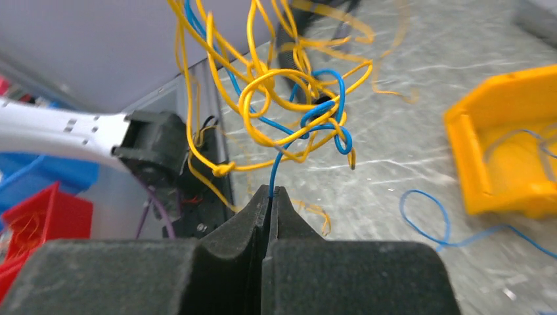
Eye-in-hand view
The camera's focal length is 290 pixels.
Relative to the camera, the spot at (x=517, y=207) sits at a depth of 262 millimetres.
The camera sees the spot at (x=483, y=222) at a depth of 290 millimetres.
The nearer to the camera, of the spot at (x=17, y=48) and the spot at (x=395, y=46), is the spot at (x=395, y=46).
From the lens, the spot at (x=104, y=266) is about 31 millimetres away.
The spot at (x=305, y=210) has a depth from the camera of 376 millimetres.
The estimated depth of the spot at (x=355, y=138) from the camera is 393 millimetres.
